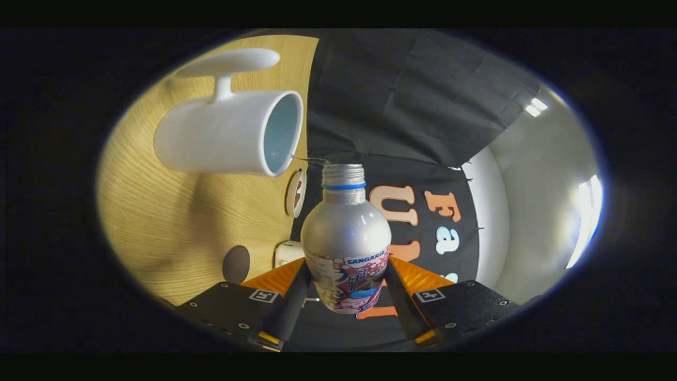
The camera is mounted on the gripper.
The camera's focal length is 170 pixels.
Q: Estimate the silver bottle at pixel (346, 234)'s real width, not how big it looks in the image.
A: Approximately 2.4 in.
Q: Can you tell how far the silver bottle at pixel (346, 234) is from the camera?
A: Its depth is about 3.9 in.
